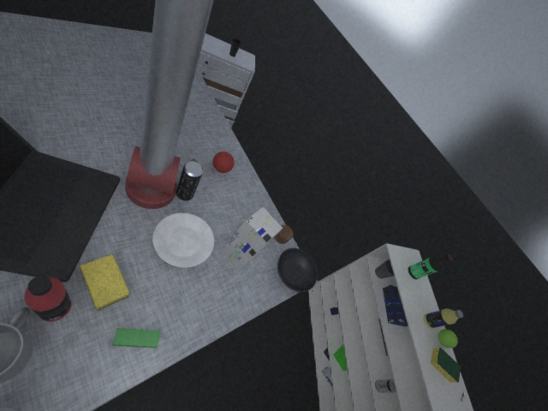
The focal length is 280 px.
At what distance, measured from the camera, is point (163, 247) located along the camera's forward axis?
73.5 cm

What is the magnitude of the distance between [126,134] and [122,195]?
23.1 centimetres

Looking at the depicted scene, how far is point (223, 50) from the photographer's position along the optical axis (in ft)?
7.09

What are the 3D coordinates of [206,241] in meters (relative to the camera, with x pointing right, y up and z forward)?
(-0.193, -0.102, 0.797)

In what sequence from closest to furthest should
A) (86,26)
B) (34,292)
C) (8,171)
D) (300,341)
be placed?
1. (34,292)
2. (8,171)
3. (86,26)
4. (300,341)

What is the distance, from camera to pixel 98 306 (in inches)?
23.32

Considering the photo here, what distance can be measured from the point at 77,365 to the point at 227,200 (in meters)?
0.55

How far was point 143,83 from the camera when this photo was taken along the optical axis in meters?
1.02

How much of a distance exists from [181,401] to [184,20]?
5.178 ft

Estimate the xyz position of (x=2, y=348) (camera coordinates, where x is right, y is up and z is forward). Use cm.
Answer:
(-50.6, -26.5, 51.8)

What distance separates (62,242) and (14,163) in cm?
23.1

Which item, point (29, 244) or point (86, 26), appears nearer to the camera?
point (29, 244)

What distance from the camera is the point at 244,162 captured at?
1039 millimetres

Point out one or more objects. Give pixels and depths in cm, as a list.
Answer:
- bowl (297, 270): 89.0 cm
- bottle (48, 298): 48.3 cm
- plate (183, 240): 77.7 cm
- can (189, 181): 76.3 cm

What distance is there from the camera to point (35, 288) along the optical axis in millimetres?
459

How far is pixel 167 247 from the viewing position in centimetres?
74.7

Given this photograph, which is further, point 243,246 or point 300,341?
point 300,341

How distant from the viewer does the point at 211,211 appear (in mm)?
867
